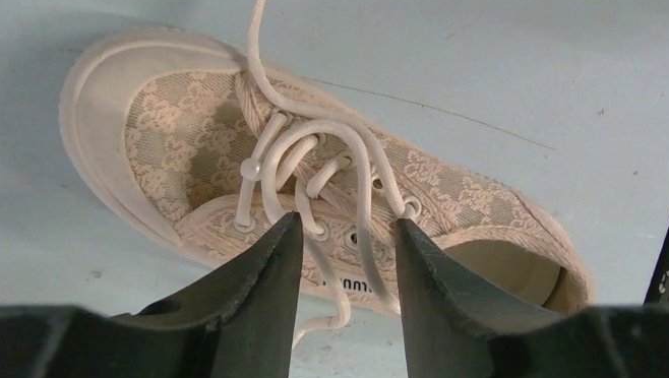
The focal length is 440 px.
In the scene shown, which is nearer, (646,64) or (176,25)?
(176,25)

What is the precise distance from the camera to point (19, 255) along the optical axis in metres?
0.220

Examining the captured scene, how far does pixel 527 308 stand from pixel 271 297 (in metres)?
0.056

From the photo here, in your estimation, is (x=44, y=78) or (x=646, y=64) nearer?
(x=44, y=78)

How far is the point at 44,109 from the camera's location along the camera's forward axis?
0.211 m

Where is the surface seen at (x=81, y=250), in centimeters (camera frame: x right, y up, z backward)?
(-12.6, -3.1, -22.4)

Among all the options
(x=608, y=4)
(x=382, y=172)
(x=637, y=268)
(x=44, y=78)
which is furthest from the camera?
(x=637, y=268)

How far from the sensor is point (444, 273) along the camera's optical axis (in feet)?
0.307

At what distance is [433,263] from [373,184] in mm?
75

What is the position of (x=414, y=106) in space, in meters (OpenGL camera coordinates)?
(0.043, 0.045, -0.234)

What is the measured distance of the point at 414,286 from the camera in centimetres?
11.1

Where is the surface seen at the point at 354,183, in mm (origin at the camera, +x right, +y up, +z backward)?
(8, 2, -172)

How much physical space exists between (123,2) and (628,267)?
32.4cm

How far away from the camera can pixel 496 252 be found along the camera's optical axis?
0.192 metres

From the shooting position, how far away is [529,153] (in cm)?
24.8

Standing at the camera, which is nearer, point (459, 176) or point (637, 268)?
point (459, 176)

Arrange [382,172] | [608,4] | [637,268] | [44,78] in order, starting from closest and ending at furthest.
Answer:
1. [382,172]
2. [44,78]
3. [608,4]
4. [637,268]

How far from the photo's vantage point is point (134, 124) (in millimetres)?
172

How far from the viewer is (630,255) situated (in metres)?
0.267

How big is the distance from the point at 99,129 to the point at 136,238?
0.075 meters

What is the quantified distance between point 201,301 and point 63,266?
0.183 metres

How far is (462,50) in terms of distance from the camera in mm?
233

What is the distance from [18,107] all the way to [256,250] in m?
0.172
